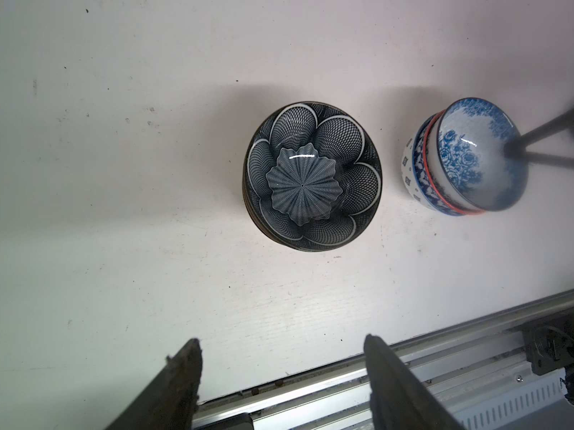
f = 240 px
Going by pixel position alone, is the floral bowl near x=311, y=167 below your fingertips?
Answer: no
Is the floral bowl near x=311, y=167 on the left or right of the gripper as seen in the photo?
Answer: right
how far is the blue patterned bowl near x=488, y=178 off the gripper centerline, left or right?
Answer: right by 23.7cm
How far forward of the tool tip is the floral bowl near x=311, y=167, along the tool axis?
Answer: 16.8cm
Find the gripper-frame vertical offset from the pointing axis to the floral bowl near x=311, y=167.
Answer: up by 1.7cm
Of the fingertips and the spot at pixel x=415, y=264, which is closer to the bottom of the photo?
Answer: the fingertips
